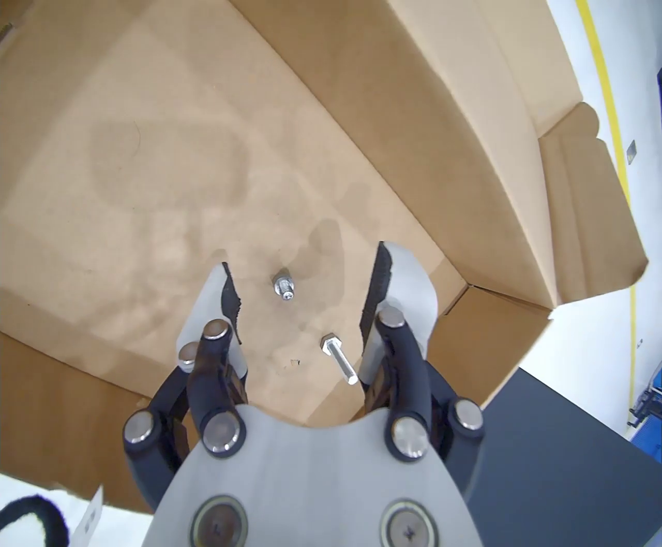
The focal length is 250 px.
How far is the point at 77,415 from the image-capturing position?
115 millimetres

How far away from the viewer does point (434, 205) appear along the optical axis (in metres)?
0.149

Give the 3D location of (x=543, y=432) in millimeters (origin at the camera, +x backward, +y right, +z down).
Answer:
(-556, 556, 411)

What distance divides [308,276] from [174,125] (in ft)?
0.353

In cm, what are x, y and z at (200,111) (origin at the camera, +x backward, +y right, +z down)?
(-11.8, -5.7, -7.4)

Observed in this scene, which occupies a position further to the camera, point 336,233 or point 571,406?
point 571,406

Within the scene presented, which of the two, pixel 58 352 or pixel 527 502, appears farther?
pixel 527 502

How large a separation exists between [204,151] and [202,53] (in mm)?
44

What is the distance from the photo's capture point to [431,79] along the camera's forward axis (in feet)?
0.280

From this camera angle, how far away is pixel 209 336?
0.083 m

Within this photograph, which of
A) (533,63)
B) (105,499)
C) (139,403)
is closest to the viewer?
(105,499)

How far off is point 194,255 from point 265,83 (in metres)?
0.097

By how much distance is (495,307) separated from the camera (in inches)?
7.24

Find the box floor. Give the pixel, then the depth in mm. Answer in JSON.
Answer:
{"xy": [155, 154], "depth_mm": 118}

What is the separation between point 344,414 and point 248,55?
0.257 meters

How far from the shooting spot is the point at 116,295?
0.130m

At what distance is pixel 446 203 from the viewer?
140mm

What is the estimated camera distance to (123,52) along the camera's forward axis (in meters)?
0.101
